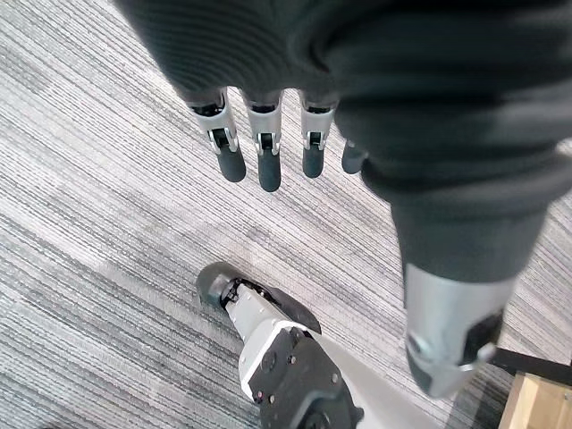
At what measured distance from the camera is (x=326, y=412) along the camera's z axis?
0.133 m

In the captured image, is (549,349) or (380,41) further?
(549,349)

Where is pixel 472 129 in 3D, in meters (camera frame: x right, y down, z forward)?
(0.030, -0.015, 0.045)

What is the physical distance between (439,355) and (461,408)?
56.8 cm

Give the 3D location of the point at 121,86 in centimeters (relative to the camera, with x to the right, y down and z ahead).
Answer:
(-26.8, -21.1, 42.1)

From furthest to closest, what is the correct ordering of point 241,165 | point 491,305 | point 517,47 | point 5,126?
point 5,126, point 241,165, point 491,305, point 517,47

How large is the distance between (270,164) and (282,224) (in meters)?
0.314

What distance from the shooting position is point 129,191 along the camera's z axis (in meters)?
0.413

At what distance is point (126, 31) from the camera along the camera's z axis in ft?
1.409

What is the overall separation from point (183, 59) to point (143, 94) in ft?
1.455

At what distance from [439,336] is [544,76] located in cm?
5.8

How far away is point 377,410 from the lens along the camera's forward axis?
0.123m

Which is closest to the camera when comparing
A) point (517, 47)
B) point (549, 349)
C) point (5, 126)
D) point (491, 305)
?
point (517, 47)

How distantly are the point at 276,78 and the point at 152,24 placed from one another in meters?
0.031

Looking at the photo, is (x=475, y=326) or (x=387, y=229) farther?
(x=387, y=229)

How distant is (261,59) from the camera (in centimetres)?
6.8

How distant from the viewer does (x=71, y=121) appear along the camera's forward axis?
15.75 inches

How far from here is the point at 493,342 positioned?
67 millimetres

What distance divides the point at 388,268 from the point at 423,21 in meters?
0.506

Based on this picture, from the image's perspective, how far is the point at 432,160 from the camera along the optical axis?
0.050 meters

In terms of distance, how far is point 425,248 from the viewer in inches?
2.37

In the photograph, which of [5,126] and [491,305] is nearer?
[491,305]

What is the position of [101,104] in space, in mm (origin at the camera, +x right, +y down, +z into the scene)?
(-294, -179, 412)
